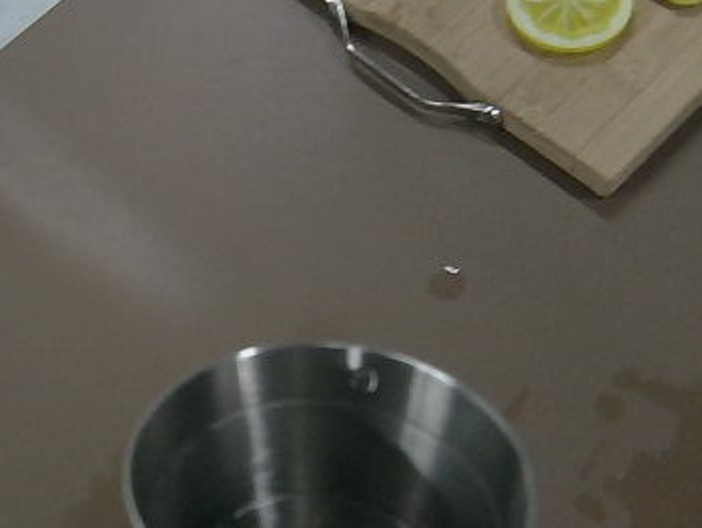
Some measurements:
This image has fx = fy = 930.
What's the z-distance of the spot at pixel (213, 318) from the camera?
About 436 mm.
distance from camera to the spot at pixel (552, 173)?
About 452 mm.
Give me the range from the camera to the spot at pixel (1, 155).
About 483 mm.
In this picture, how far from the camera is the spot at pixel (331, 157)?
About 466 mm.
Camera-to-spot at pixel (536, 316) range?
About 424 mm.
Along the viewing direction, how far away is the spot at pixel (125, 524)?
About 400 mm.
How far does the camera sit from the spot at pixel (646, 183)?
About 446 mm.
